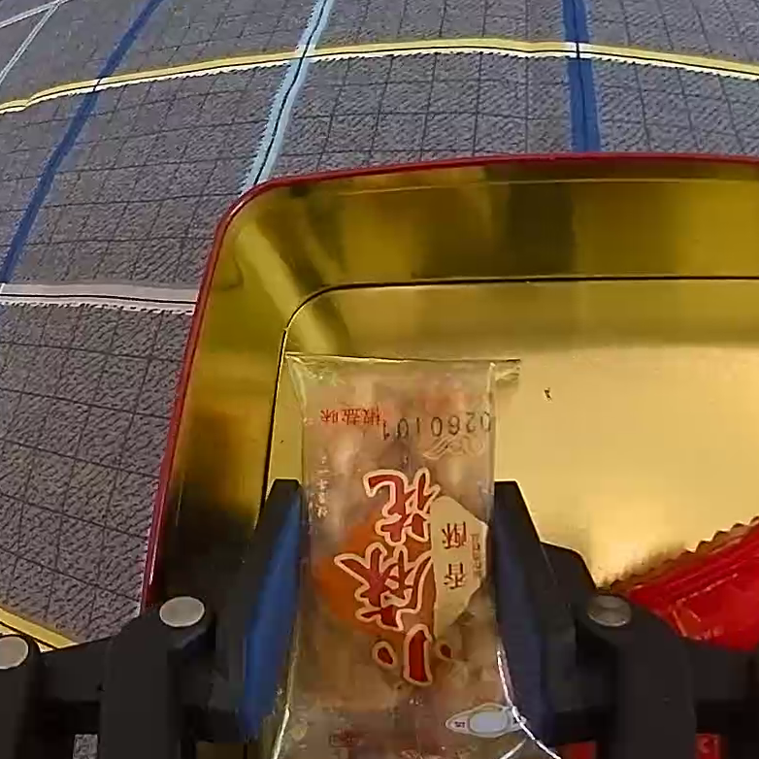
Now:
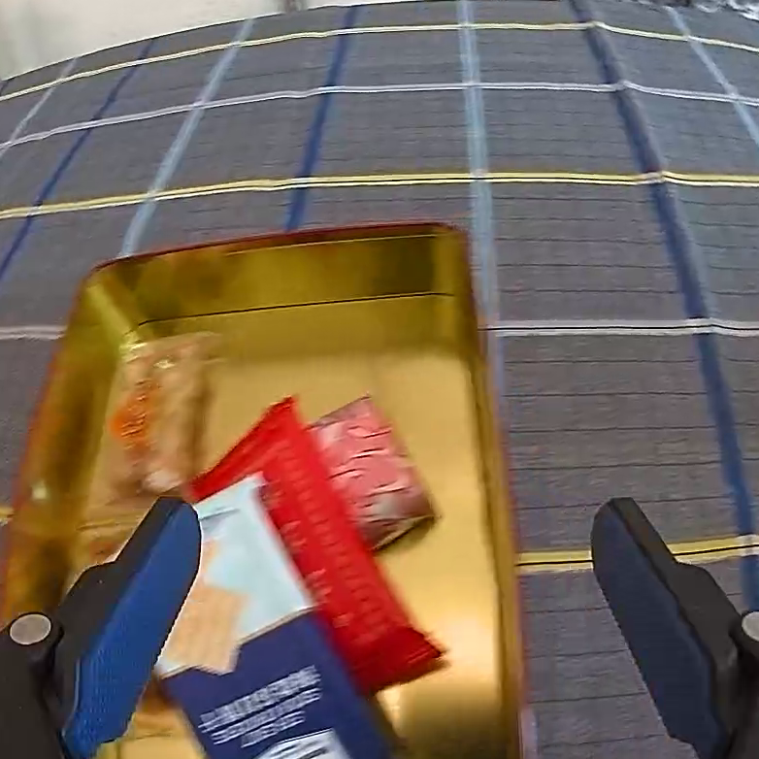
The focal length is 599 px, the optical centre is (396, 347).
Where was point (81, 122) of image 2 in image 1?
out of view
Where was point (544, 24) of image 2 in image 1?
out of view
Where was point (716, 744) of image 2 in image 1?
on the gripper
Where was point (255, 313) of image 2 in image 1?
[558, 286]
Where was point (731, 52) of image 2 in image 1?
out of view
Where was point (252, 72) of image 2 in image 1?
out of view
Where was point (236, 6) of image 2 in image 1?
out of view
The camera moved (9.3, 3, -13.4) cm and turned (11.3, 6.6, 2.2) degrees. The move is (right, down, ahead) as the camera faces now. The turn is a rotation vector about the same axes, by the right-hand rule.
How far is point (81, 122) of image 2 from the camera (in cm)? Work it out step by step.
Same point in image 1: out of view, so can't triangulate
Depth ≈ 43.7 cm
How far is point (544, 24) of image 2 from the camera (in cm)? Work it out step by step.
Same point in image 1: out of view, so can't triangulate
Depth ≈ 45.7 cm
